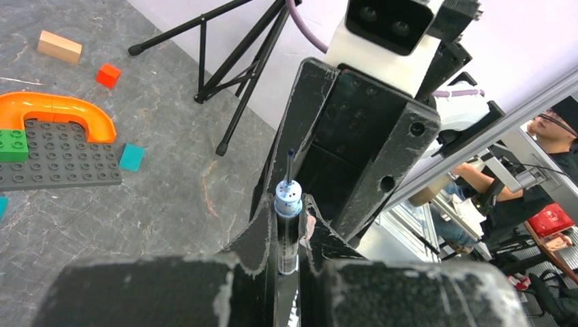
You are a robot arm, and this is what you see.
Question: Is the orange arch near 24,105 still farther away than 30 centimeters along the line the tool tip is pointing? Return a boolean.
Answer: false

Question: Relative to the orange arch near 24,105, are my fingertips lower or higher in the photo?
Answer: lower

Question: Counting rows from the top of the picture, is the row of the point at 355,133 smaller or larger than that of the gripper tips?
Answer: smaller

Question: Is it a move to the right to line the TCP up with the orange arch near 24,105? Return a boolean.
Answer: false

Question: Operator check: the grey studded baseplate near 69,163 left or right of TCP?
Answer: left

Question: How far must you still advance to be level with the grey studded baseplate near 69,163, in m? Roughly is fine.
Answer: 0.15 meters

